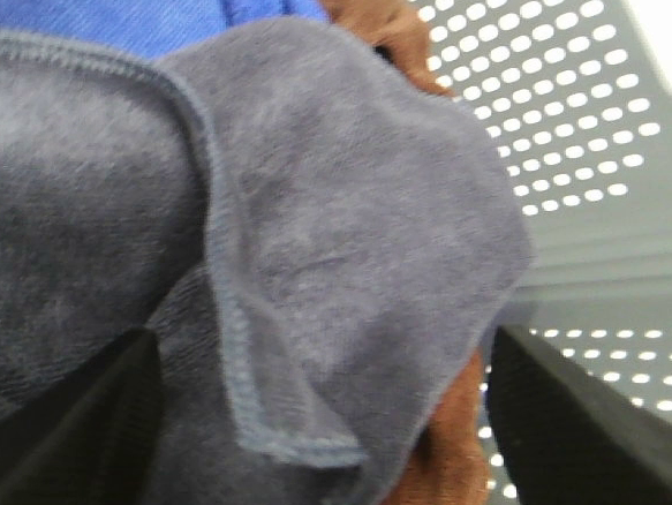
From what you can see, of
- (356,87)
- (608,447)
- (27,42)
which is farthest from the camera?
(356,87)

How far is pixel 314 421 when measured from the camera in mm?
106

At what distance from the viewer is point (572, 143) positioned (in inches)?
9.50

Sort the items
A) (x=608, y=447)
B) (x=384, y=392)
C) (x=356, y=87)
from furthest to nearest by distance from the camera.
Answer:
(x=356, y=87)
(x=384, y=392)
(x=608, y=447)

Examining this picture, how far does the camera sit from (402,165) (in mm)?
183

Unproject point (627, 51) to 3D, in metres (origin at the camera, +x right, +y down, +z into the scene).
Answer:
(0.108, -0.075, 0.211)

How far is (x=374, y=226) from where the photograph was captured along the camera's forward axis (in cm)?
17.8

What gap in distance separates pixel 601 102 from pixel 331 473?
0.178m

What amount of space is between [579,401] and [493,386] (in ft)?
0.107

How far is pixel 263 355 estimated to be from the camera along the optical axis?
10.1cm

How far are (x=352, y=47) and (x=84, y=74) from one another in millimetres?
84

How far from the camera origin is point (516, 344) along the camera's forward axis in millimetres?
110

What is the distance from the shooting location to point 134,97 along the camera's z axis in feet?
0.442

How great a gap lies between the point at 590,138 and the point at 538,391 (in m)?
0.168

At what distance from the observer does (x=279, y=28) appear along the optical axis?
16.4 centimetres

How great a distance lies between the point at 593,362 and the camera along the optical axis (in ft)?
0.726

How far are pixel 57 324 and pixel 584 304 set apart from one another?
20.5 centimetres

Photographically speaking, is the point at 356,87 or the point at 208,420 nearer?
the point at 208,420

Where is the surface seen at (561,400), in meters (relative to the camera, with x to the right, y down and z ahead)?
(0.035, 0.023, 0.092)

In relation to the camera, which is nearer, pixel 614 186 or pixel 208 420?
pixel 208 420

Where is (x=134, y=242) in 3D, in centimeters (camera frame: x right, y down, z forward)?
(-4.9, -0.2, 13.7)

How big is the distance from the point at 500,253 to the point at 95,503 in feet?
0.526

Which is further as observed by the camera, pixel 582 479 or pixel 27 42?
pixel 27 42
